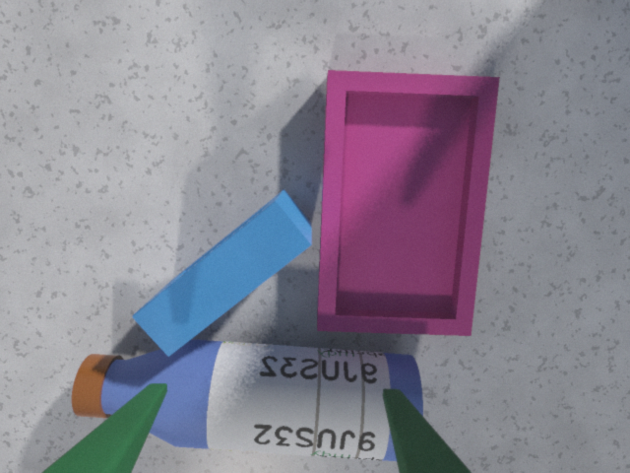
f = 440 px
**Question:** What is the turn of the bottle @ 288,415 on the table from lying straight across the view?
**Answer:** 4 degrees

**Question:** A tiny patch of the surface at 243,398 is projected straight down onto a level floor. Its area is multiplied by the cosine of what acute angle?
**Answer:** 28 degrees

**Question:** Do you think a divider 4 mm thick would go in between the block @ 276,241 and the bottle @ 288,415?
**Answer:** Yes

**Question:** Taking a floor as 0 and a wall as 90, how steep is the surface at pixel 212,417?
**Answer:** 7 degrees

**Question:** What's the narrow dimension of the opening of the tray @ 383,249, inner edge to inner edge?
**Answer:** 62 mm

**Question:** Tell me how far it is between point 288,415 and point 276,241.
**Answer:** 81 mm

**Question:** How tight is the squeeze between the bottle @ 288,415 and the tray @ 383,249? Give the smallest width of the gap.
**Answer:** 9 mm

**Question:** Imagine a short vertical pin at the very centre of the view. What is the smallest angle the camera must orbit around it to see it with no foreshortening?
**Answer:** 79 degrees

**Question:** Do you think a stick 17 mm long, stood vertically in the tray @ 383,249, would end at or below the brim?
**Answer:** No

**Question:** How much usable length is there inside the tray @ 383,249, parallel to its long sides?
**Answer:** 109 mm

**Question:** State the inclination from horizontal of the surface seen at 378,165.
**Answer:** 0 degrees

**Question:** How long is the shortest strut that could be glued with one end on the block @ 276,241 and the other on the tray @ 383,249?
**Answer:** 5 mm

